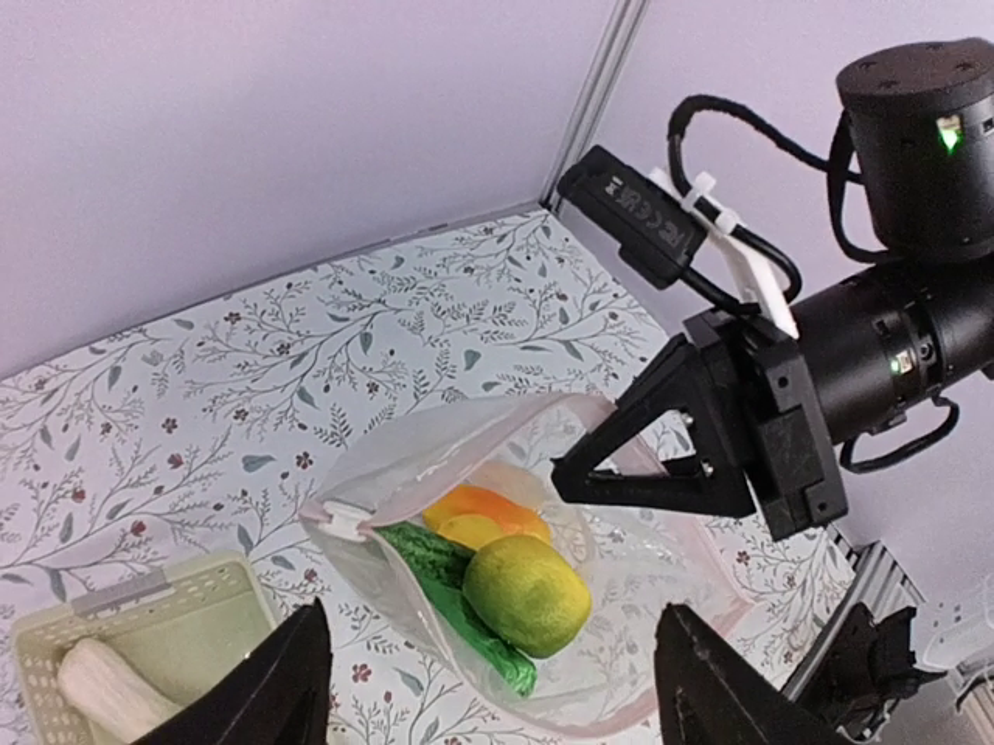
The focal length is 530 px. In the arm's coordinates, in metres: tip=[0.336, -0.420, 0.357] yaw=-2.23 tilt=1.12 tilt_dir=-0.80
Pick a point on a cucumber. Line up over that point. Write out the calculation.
Cucumber: at (466, 618)
Spot straight below the gripper: (377, 688)
Offset right in the picture: about 0.037 m
Offset up in the picture: about 0.037 m
Picture right, in the arm's axes = (cos(yaw), sin(yaw)) = (cos(-2.23), sin(-2.23)) = (-0.612, -0.790)
Picture up, in the arm's axes = (-sin(yaw), cos(yaw)) = (0.790, -0.612)
Move = offset right * picture right + offset up * picture up = 0.037 * (-0.612, -0.790) + 0.037 * (0.790, -0.612) = (0.007, -0.052) m
New position = tip + move = (0.336, -0.420) + (0.007, -0.052) = (0.343, -0.472) m
Length of the move = sqrt(0.007^2 + (-0.052)^2) = 0.052 m
Already lined up (within 0.02 m)? 0.052 >= 0.02, so no
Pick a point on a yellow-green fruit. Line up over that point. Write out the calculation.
Yellow-green fruit: at (528, 595)
Spot straight below the gripper: (377, 688)
Offset right in the picture: about 0.060 m
Offset up in the picture: about 0.044 m
Picture right, in the arm's axes = (cos(yaw), sin(yaw)) = (cos(-2.23), sin(-2.23)) = (-0.612, -0.790)
Picture up, in the arm's axes = (-sin(yaw), cos(yaw)) = (0.790, -0.612)
Move = offset right * picture right + offset up * picture up = 0.060 * (-0.612, -0.790) + 0.044 * (0.790, -0.612) = (-0.002, -0.074) m
New position = tip + move = (0.336, -0.420) + (-0.002, -0.074) = (0.334, -0.494) m
Length of the move = sqrt((-0.002)^2 + (-0.074)^2) = 0.074 m
Already lined up (within 0.02 m)? 0.074 >= 0.02, so no
